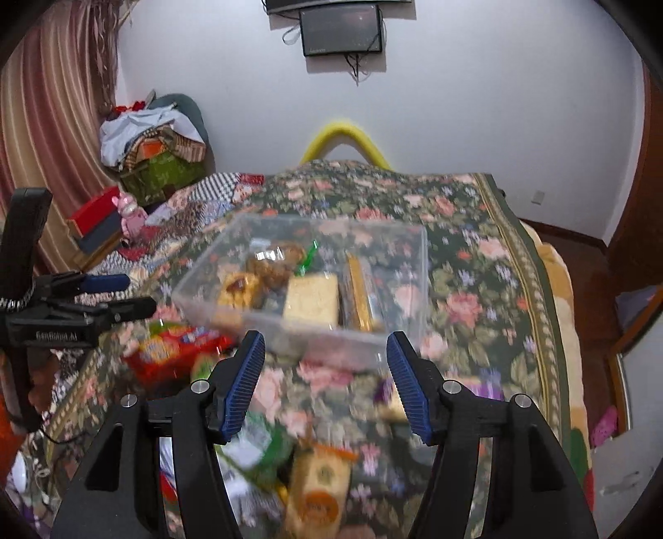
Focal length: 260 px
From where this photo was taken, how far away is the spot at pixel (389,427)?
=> 7 inches
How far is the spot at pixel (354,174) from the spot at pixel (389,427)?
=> 24 inches
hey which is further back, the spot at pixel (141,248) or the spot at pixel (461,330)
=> The spot at pixel (141,248)
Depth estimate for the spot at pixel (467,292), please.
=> 11 inches
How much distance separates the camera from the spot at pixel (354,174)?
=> 26 inches
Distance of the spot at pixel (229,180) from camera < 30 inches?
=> Nope
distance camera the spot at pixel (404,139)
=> 48 inches
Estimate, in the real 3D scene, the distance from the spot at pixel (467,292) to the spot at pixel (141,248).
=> 40 inches
